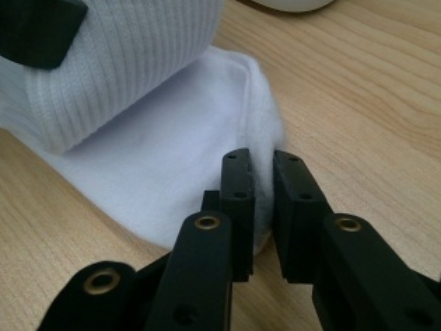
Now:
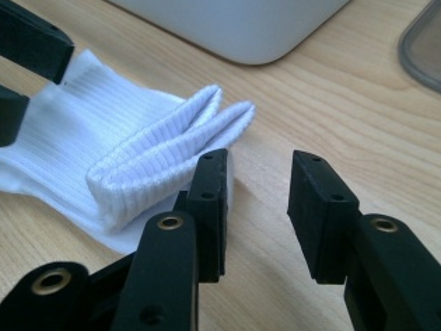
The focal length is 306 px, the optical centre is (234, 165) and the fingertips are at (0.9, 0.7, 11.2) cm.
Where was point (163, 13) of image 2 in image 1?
out of view
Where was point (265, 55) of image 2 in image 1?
[306, 3]
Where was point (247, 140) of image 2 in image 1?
[290, 102]
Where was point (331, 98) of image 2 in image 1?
[390, 54]
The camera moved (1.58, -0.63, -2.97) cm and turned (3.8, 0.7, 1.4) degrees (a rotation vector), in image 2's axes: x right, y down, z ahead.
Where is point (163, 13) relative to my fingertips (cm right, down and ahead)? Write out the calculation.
Match in image 1: out of view, so can't triangulate
Estimated depth ≈ 21.0 cm
Right of the camera = (x - centre x) · depth / focal length = (163 - 234) · 21.0 / 306 = -4.9 cm
Down from the camera = (y - centre y) · depth / focal length = (13 - 165) · 21.0 / 306 = -10.4 cm
Offset = (right, down, depth) - fingertips = (-4.9, -10.4, 21.0) - (0.9, 0.7, 11.2) = (-5.8, -11.1, 9.8) cm
If I closed now, would that point be between the fingertips? no
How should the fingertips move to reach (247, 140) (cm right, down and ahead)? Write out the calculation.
Match in image 1: (290, 102)
Lens distortion: small
With the camera's turn undone = (290, 102) rotated by (-3.8, -0.7, -1.4) degrees = (284, 122)
Shift in x = 284 - 247 = 37 px
Pixels from centre = 284 - 234 = 50 px
Depth = (focal length · move right - pixels from centre · move ahead) / shift = (306 · 1.58 - 50 · (-2.97)) / 37 = (483.48 - (-148.5)) / 37 = 631.98 / 37 = 17.1 cm
Right of the camera = (x - centre x) · depth / focal length = (247 - 234) · 17.1 / 306 = 0.7 cm
Down from the camera = (y - centre y) · depth / focal length = (140 - 165) · 17.1 / 306 = -1.4 cm
Offset = (right, down, depth) - fingertips = (0.7, -1.4, 17.1) - (0.9, 0.7, 11.2) = (-0.2, -2.1, 5.9) cm
If I closed now, would that point be between the fingertips? no
